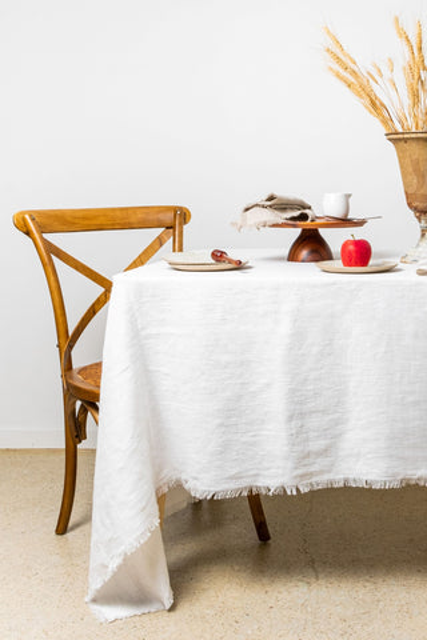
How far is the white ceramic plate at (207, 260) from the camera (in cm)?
149.0
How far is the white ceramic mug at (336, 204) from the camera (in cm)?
171.0
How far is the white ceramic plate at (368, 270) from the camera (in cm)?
140.4
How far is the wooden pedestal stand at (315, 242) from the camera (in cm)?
165.4
